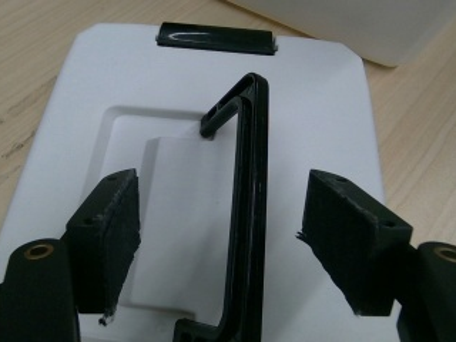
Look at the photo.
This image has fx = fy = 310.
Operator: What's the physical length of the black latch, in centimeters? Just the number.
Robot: 6.8
